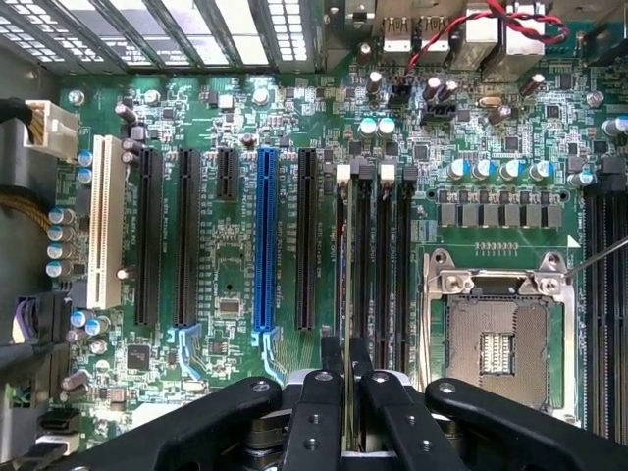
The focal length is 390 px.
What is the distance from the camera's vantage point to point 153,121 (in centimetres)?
20.5

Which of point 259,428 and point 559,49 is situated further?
point 559,49

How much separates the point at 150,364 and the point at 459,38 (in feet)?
0.729

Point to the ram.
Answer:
(348, 427)

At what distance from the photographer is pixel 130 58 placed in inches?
7.58

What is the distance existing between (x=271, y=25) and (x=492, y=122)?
4.66 inches

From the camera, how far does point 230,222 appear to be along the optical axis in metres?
0.202

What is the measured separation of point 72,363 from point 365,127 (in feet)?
0.643

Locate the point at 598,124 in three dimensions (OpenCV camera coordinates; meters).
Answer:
(0.146, -0.059, 0.195)

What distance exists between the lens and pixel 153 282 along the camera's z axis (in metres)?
0.198

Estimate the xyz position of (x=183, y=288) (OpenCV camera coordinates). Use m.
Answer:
(-0.066, 0.025, 0.194)

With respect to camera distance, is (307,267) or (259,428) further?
(307,267)

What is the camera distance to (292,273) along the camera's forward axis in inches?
7.84

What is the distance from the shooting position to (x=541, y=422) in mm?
85

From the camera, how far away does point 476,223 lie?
0.191m

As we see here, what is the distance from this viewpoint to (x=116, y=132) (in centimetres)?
20.6

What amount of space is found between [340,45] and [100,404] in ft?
0.741

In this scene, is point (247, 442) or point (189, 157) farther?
point (189, 157)
